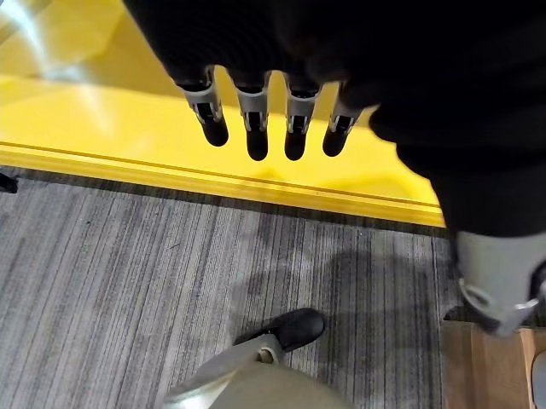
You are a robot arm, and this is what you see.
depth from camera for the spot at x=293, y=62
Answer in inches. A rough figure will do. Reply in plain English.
The range from the camera to the spot at x=293, y=62 is 4 inches.
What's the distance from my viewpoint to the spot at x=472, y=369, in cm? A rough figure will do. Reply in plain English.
The distance between the lens and the spot at x=472, y=369 is 52 centimetres.
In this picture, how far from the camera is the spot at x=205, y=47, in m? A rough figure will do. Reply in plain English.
The spot at x=205, y=47 lies at roughly 0.09 metres from the camera.
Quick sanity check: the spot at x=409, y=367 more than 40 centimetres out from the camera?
yes
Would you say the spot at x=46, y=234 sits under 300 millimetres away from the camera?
no
